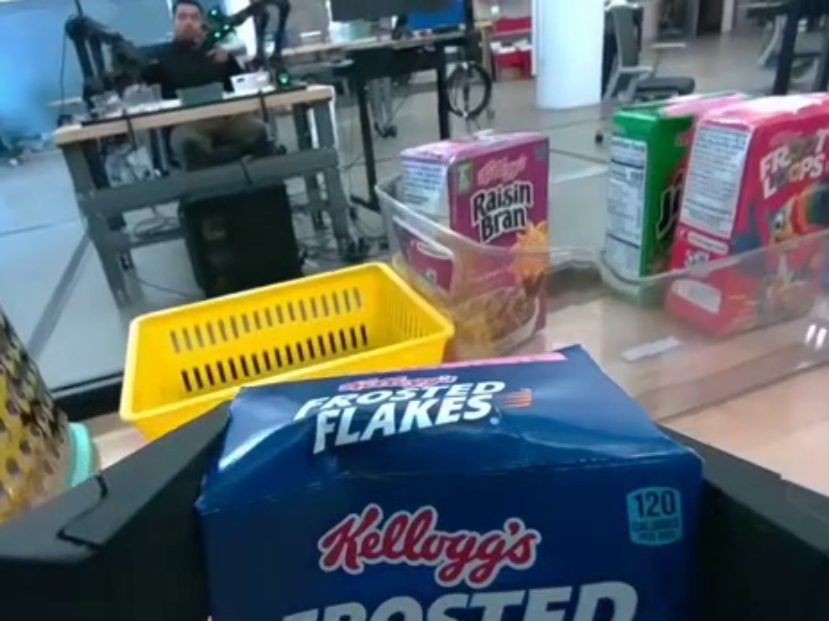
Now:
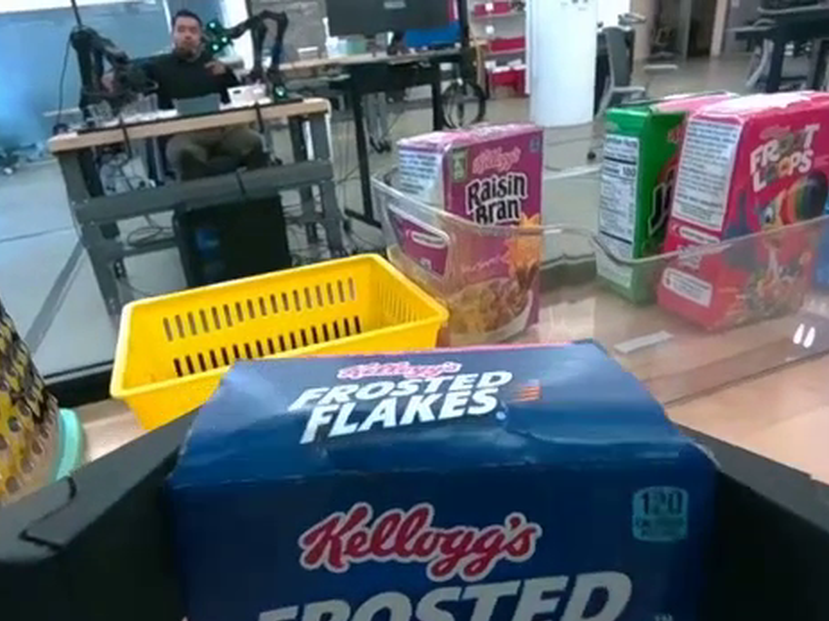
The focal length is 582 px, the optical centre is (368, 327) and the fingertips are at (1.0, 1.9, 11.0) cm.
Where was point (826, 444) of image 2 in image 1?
out of view
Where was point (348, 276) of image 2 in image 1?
[353, 286]
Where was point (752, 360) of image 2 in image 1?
[762, 367]
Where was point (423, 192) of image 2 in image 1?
[428, 203]
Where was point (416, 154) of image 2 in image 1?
[420, 165]
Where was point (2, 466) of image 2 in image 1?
[15, 489]
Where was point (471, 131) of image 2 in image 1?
[477, 141]
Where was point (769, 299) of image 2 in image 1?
[779, 304]
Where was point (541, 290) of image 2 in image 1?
[548, 295]
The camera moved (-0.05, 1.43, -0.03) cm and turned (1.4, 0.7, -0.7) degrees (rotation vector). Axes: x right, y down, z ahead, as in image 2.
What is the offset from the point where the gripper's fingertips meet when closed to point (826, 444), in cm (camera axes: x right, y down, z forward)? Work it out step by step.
In image 1: out of view, so can't triangulate
Depth ≈ 24.7 cm
Right of the camera ≈ 19.7 cm
Down from the camera ≈ 5.0 cm
From the fingertips = (right, down, depth) - fingertips = (19.7, 5.0, 24.7) - (1.0, 1.9, 11.0) = (18.7, 3.1, 13.7) cm
Between the fingers? no
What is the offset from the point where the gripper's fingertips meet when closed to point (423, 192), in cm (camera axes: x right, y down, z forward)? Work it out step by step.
In image 1: (428, 203)
Lens distortion: small
With the camera's turn undone = (428, 203) rotated by (-1.4, -0.7, 0.7) degrees = (422, 219)
Shift in y = 219 - 192 = 27 px
Pixels from centre = 219 - 327 = -108 px
Depth = (focal length * move down - pixels from centre * move ahead) / shift = (582 * 1.43 - (-108) * (-0.03)) / 27 = (832.26 - 3.24) / 27 = 829.02 / 27 = 30.7 cm
Right of the camera = (x - centre x) * depth / focal length = (423 - 368) * 30.7 / 582 = 2.9 cm
Down from the camera = (y - centre y) * depth / focal length = (192 - 327) * 30.7 / 582 = -7.1 cm
From the fingertips = (right, down, depth) - fingertips = (2.9, -7.1, 30.7) - (1.0, 1.9, 11.0) = (1.9, -9.0, 19.7) cm
Between the fingers? no
